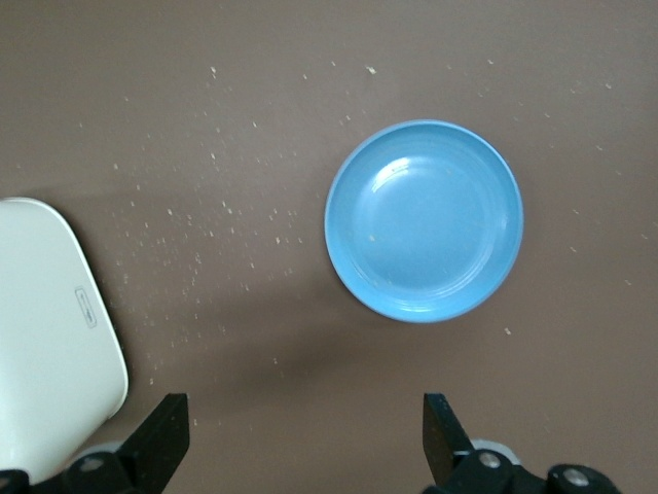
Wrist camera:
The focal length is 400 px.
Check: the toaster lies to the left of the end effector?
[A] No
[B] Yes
[B]

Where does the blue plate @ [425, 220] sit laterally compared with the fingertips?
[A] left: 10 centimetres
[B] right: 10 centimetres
[B]

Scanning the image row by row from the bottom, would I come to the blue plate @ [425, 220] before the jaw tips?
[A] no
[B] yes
[A]

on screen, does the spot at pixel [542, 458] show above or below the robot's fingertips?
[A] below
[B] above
[A]

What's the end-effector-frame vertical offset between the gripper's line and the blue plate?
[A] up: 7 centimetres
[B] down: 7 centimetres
[A]

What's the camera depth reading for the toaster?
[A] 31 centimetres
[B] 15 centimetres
[A]

